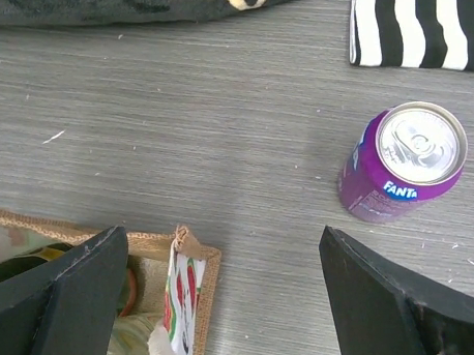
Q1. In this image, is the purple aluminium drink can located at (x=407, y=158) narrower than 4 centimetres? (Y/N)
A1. N

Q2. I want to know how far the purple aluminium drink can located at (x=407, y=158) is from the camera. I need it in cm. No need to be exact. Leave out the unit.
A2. 24

